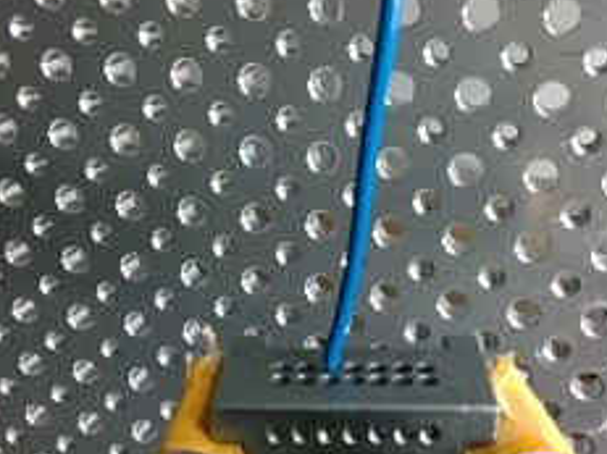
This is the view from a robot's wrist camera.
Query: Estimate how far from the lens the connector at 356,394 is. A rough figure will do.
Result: 0.12 m
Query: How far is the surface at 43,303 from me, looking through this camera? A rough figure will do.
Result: 0.26 m
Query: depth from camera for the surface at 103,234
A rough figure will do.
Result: 0.25 m
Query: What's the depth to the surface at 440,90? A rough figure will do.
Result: 0.21 m
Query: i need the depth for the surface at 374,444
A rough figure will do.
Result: 0.12 m
